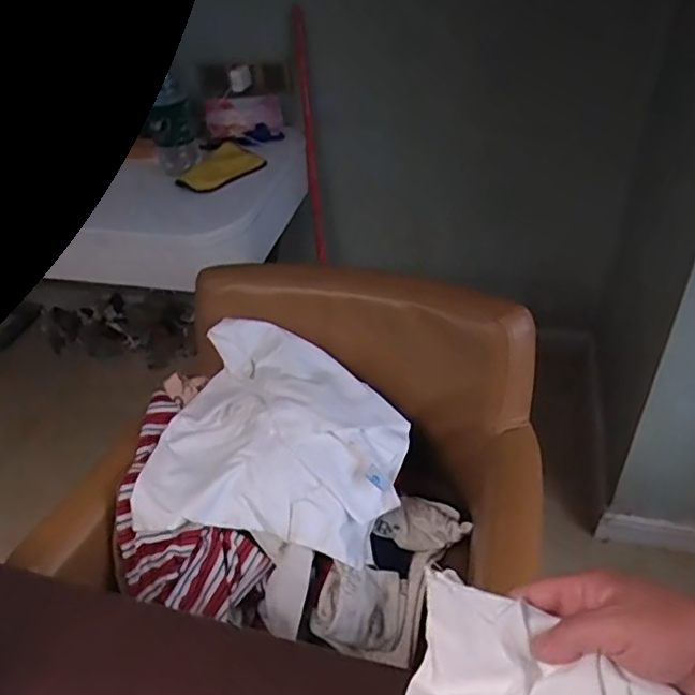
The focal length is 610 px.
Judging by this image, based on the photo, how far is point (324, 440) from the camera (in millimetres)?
916

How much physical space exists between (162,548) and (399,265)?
139.6 centimetres

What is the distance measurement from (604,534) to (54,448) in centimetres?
166.4

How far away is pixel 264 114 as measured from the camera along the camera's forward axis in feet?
5.897

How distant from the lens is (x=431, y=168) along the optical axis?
1788 millimetres

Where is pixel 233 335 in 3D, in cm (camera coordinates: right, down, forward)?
(-19.7, -2.1, 105.2)

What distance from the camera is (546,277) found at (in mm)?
1799

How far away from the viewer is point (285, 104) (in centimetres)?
183.5

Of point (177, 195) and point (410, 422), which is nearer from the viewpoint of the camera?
point (410, 422)

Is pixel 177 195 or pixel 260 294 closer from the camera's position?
pixel 260 294

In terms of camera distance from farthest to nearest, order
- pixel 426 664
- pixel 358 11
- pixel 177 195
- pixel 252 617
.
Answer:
pixel 177 195 → pixel 358 11 → pixel 252 617 → pixel 426 664

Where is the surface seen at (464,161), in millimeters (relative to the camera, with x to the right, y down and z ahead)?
(313, -495, 1620)

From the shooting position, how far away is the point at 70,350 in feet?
7.794

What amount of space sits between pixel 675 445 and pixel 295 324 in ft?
2.495

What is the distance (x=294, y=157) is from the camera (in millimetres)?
1787

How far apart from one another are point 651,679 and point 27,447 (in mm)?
2083

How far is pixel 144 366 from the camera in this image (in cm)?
218.5

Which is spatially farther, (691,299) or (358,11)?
(358,11)

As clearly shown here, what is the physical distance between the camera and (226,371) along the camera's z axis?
106.3cm

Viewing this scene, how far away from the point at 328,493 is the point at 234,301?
1.247 feet

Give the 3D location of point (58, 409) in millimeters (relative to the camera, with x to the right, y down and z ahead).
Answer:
(-1019, 217, 2145)

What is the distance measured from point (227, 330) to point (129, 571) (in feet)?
1.334

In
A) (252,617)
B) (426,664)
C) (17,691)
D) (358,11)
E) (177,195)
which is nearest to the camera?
(426,664)
